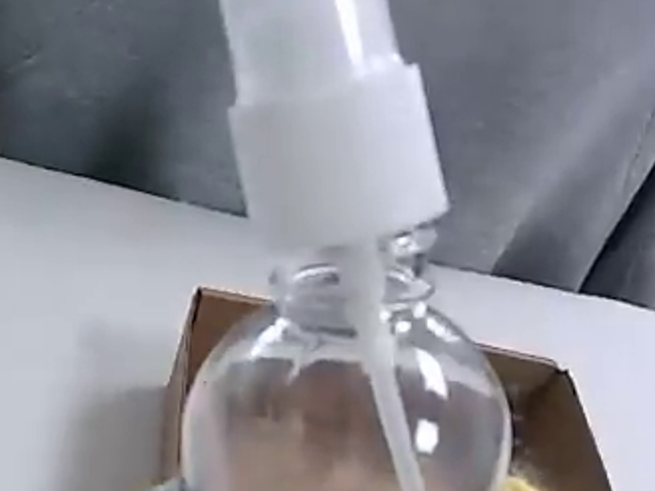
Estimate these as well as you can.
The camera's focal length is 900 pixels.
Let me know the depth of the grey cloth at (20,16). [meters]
0.425 m
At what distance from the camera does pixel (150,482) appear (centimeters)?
31.3 cm
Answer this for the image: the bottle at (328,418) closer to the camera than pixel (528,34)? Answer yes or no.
yes
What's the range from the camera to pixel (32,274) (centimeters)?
37.5 cm
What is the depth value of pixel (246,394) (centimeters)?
10.0 cm
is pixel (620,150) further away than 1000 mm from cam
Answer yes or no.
no
